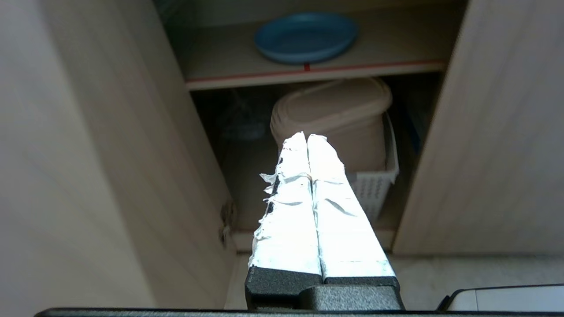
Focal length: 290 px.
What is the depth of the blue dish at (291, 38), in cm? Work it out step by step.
True size ≈ 19.4 cm
Edge pixels: (254, 41), (357, 34)
Size in the image = √((357 - 254)² + (41 - 34)²) = 103 px
Distance = focal length × true size / size in the image = 290 × 19.4 / 103 = 54.6 cm
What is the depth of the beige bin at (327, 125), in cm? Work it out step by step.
True size ≈ 23.1 cm
Edge pixels: (270, 125), (382, 125)
Size in the image = 382 - 270 = 112 px
Distance = focal length × true size / size in the image = 290 × 23.1 / 112 = 59.8 cm
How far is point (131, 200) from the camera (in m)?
0.360
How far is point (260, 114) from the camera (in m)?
1.064
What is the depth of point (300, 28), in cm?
60.8
